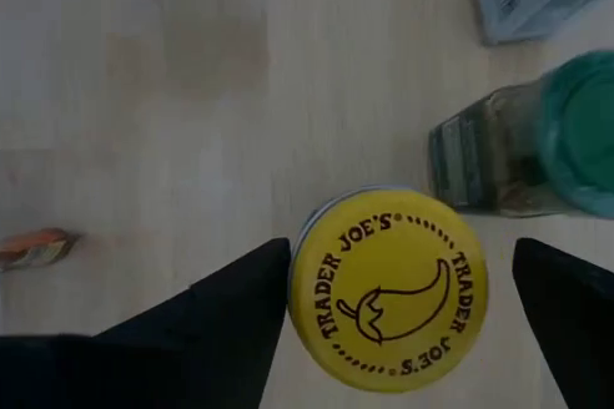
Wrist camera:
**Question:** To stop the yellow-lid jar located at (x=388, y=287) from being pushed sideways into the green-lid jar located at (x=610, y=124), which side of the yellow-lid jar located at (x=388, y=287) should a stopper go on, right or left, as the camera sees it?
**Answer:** right

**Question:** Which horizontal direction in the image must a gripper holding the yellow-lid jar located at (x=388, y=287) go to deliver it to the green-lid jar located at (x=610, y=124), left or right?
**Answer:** right

